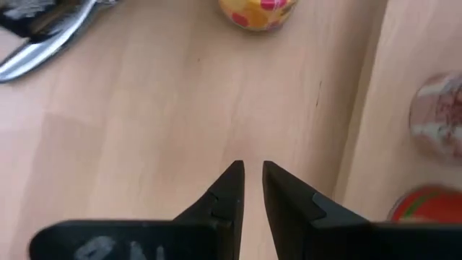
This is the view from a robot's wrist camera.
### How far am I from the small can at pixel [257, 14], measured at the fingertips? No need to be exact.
10 cm

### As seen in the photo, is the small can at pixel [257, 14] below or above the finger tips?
above

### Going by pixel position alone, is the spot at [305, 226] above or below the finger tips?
below

